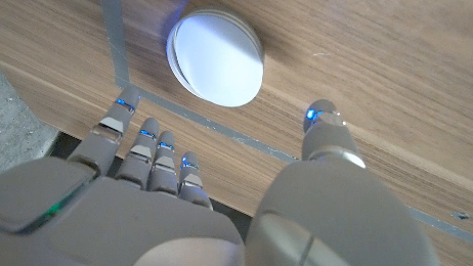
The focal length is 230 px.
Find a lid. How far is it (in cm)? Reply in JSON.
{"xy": [215, 56], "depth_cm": 18.2}
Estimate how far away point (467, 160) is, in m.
0.20
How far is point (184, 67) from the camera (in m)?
0.20
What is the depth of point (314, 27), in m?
0.15
